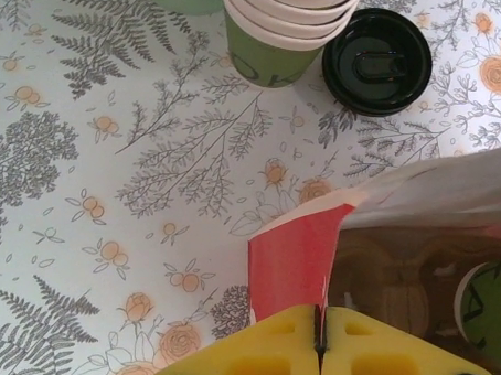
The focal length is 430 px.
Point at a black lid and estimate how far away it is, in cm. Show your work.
Location: (377, 65)
Edge pixels: (343, 103), (414, 24)
Size in the image = sqrt((414 - 343)^2 + (103 - 24)^2) = 106 px
True size ≈ 9.1 cm
Distance from the camera = focal length * true size / size in the image = 430 * 9.1 / 106 = 36.9 cm
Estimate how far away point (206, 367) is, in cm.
6.7
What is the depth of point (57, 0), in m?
0.335
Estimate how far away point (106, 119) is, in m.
0.325
